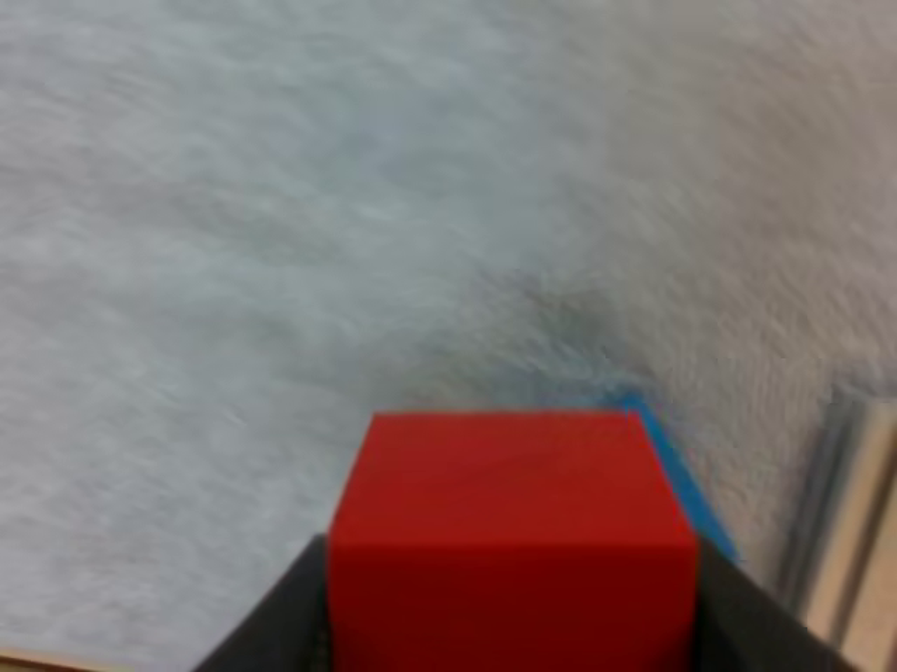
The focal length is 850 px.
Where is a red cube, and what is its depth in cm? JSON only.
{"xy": [522, 542], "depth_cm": 8.9}
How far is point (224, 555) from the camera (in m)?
0.241
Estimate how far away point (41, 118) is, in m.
0.212
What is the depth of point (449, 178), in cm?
21.7
